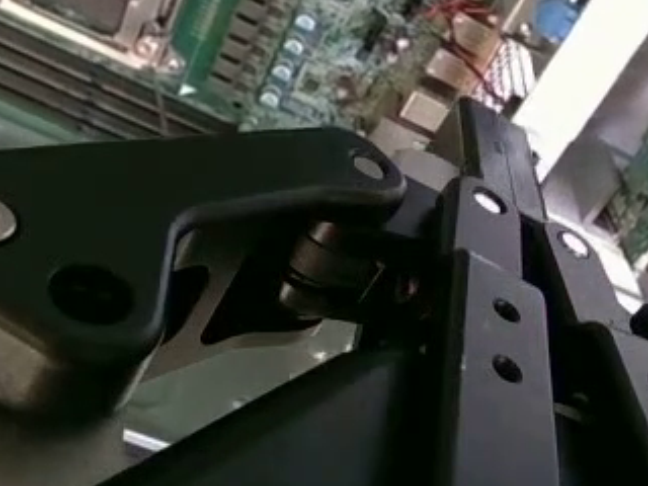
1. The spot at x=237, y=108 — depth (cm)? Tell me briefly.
From the viewpoint of this photo, the spot at x=237, y=108 is 37.5 cm away.
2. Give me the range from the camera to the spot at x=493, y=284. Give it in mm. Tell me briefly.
The estimated depth of the spot at x=493, y=284 from the camera is 93 mm.
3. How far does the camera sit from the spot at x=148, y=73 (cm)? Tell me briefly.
The spot at x=148, y=73 lies at roughly 37.1 cm from the camera.
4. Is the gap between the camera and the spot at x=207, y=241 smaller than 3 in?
no
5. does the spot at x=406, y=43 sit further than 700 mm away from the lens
no
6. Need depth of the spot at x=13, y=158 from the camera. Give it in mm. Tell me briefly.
In this image, the depth of the spot at x=13, y=158 is roughly 83 mm.
